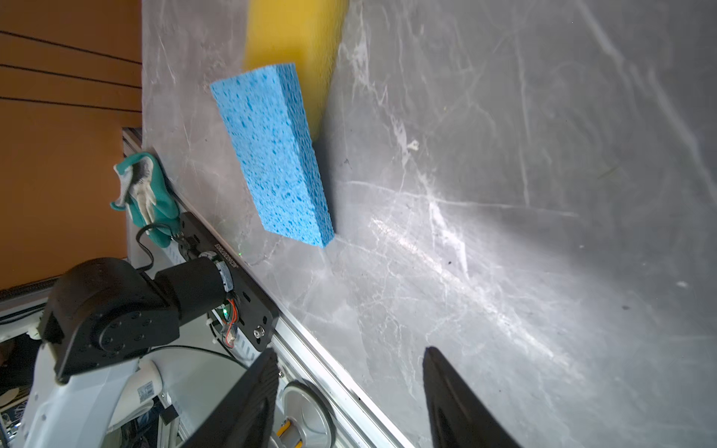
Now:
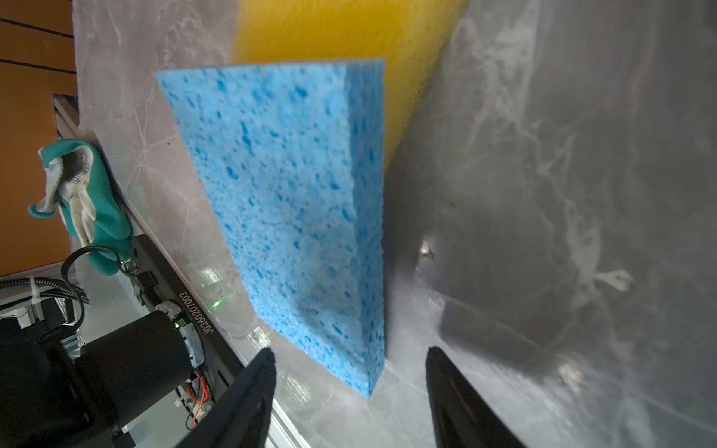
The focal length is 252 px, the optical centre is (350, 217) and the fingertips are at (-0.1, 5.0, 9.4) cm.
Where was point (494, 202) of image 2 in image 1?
[366, 124]
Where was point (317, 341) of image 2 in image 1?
[294, 220]
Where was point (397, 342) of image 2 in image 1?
[340, 220]
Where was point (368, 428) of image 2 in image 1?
[334, 288]
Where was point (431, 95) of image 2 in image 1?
[334, 80]
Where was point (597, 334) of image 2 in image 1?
[413, 175]
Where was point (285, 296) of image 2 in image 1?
[275, 194]
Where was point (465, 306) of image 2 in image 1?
[365, 184]
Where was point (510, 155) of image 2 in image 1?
[368, 100]
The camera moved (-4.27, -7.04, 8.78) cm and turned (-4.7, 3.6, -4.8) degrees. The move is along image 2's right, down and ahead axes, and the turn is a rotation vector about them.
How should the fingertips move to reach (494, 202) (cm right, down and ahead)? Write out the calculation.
Same point in image 1: (366, 124)
Lens distortion: small
Corrected for the turn = (366, 124) rotated by (4.7, -3.6, 4.8) degrees = (359, 101)
Disparity in x = 359 - 494 = -135 px
Pixels from centre = 359 - 350 = 9 px
Depth = (focal length * move right - pixels from centre * move ahead) / disparity = (252 * (-4.27) - 9 * 8.78) / (-135) = (-1076.04 - 79.02) / (-135) = -1155.06 / (-135) = 8.6 cm
Right of the camera = (x - centre x) * depth / focal length = (494 - 350) * 8.6 / 252 = 4.9 cm
Down from the camera = (y - centre y) * depth / focal length = (202 - 217) * 8.6 / 252 = -0.5 cm
Offset = (right, down, depth) - fingertips = (4.9, -0.5, 8.6) - (-0.1, 5.0, 9.4) = (5.0, -5.5, -0.8) cm
Between the fingers? no
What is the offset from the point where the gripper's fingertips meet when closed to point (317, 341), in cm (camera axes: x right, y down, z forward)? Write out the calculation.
Same point in image 1: (294, 220)
Lens distortion: small
Corrected for the turn = (294, 220) rotated by (4.7, -3.6, 4.8) degrees = (278, 194)
Disparity in y = 194 - 341 = -147 px
Pixels from centre = 194 - 217 = -23 px
Depth = (focal length * move down - pixels from centre * move ahead) / disparity = (252 * (-7.04) - (-23) * 8.78) / (-147) = (-1774.08 - (-201.94)) / (-147) = -1572.14 / (-147) = 10.7 cm
Right of the camera ~ -1.4 cm
Down from the camera ~ 4.9 cm
Offset = (right, down, depth) - fingertips = (-1.4, 4.9, 10.7) - (-0.1, 5.0, 9.4) = (-1.3, -0.1, 1.3) cm
Between the fingers? maybe
